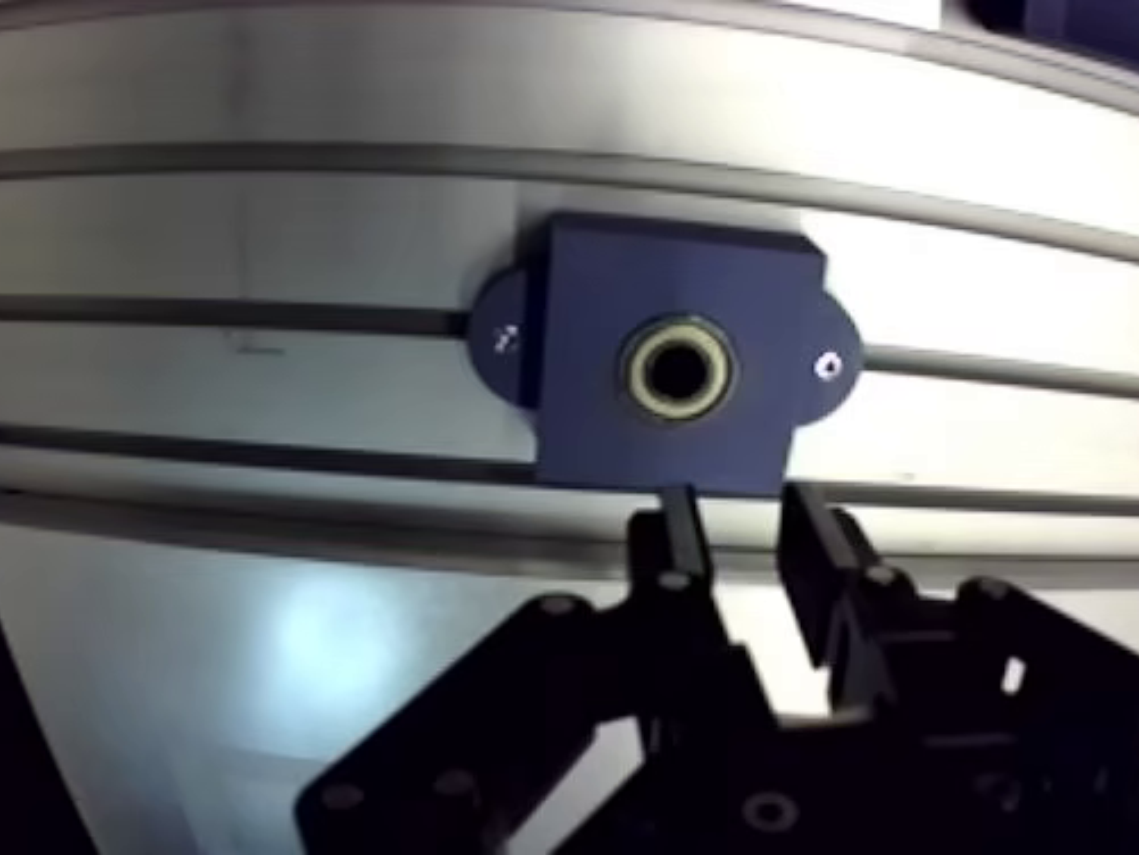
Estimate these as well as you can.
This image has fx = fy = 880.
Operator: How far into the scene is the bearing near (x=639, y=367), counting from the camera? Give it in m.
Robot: 0.238 m
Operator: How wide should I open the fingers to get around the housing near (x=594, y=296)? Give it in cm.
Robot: 7.9 cm
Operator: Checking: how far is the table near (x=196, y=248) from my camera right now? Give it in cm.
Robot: 24.5 cm
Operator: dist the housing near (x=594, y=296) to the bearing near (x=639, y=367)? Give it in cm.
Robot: 2.3 cm
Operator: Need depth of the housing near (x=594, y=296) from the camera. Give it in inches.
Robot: 9.1 in
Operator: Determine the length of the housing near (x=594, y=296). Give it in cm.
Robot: 11.8 cm
